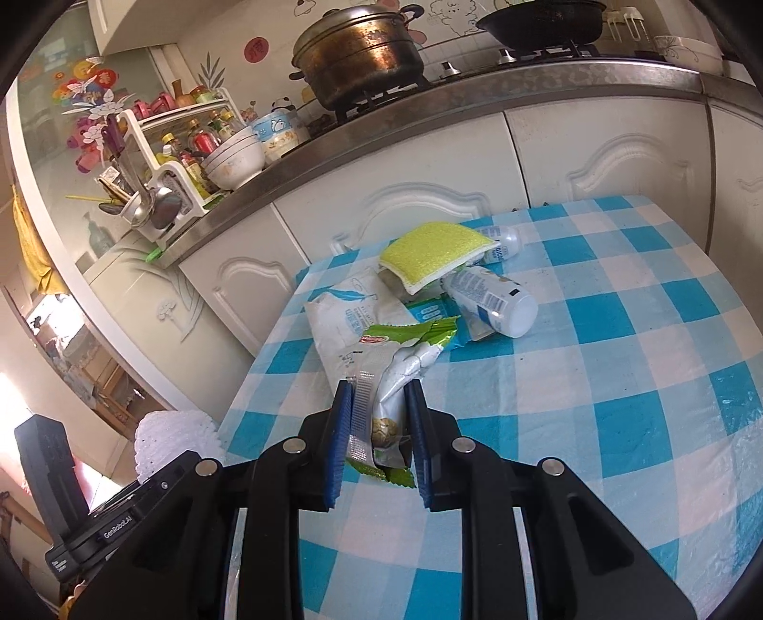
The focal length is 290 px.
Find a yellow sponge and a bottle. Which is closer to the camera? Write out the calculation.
Yellow sponge: pixel (437, 253), depth ≈ 24.6 cm
Bottle: pixel (491, 301), depth ≈ 20.8 cm
Comparison: 20.8 < 24.6
Closer to the camera: bottle
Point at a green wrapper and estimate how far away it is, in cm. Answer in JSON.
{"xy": [406, 353], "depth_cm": 11.3}
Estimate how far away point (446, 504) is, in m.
0.063
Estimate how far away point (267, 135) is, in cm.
53.8
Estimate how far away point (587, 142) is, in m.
0.288
